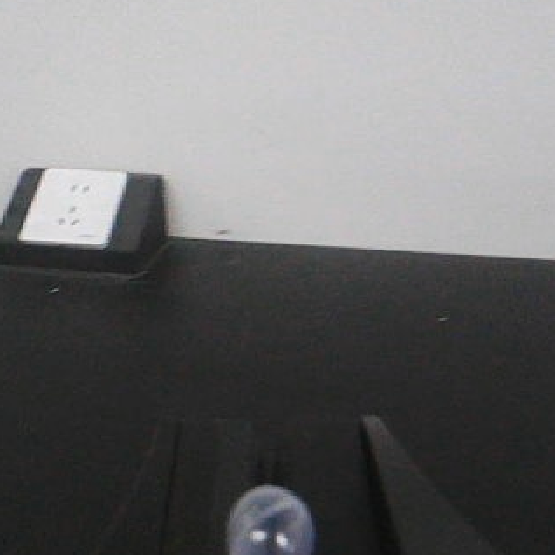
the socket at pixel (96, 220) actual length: 5.8 inches
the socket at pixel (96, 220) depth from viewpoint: 31.3 inches
